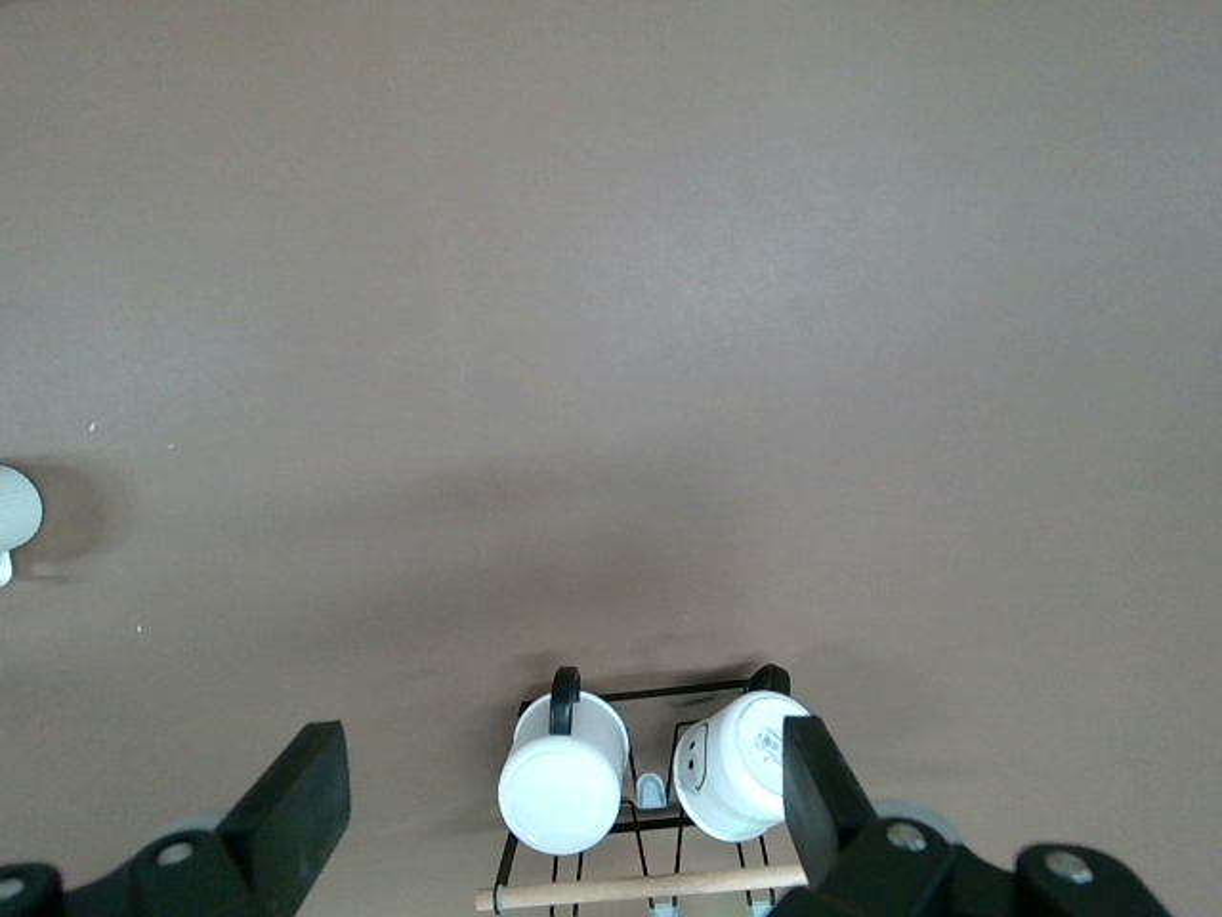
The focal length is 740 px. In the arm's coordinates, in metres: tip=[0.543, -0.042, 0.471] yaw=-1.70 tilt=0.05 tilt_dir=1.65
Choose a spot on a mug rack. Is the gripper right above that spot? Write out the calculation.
Mug rack: pixel (640, 784)
Going straight down, the gripper lands at: (623, 461)
Gap right in the image ≈ 0.014 m
Gap up in the image ≈ -0.217 m
Image right, in the arm's axes = (cos(yaw), sin(yaw)) = (cos(-1.70), sin(-1.70)) = (-0.129, -0.992)
Image up, in the arm's axes = (-sin(yaw), cos(yaw)) = (0.992, -0.129)
Move = gap right × image right + gap up × image up = 0.014 × (-0.129, -0.992) + (-0.217) × (0.992, -0.129) = (-0.217, 0.014) m
Goal = tip + move = (0.543, -0.042) + (-0.217, 0.014) = (0.326, -0.028) m
Distance to move = √((-0.217)² + 0.014²) = 0.217 m
Lined up (within 0.02 m)? 0.217 ≥ 0.02, so no
